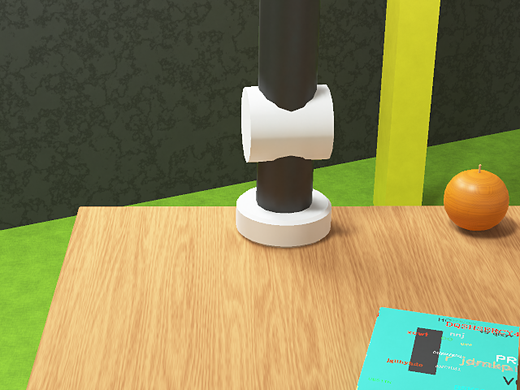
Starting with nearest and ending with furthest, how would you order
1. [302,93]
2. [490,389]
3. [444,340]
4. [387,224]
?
[490,389]
[444,340]
[302,93]
[387,224]

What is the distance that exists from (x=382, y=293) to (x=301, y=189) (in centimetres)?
16.5

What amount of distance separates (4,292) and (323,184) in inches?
50.00

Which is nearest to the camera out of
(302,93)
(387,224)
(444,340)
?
(444,340)

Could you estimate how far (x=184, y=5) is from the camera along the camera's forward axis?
328.9 centimetres

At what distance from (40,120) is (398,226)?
85.81 inches

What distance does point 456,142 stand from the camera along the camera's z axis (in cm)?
407.0

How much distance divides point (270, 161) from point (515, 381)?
0.400m

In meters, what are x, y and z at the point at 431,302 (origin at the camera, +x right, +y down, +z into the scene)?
(0.180, 0.113, 1.057)

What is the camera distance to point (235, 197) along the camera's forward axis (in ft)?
11.631

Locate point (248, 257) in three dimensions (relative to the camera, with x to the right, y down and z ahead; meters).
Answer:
(-0.013, 0.071, 1.143)

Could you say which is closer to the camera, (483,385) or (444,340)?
(483,385)

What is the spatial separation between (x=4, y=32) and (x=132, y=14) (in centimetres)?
41.4

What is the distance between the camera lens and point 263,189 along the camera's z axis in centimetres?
116.9

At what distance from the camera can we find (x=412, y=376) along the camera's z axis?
0.877 meters

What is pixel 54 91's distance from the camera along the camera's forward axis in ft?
10.459

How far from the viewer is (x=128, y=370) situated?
936 mm

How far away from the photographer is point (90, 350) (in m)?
0.964

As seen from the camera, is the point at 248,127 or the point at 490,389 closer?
the point at 490,389

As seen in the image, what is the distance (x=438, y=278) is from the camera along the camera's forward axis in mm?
1106

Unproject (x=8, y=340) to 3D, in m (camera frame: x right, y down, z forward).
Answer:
(-0.672, 0.388, 2.689)

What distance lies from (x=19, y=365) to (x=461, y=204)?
5.562ft
